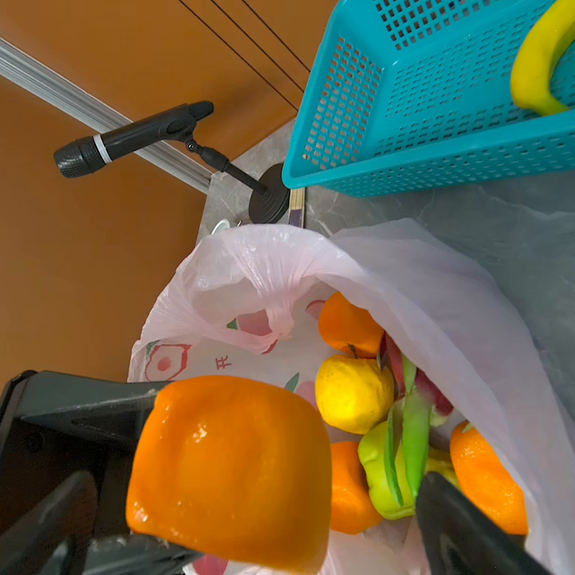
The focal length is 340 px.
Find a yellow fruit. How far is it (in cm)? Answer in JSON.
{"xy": [355, 386], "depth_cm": 31.1}
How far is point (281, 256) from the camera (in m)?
0.200
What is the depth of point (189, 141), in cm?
51.9
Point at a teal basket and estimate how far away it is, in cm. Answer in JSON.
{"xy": [409, 119], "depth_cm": 42.9}
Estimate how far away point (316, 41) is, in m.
0.542
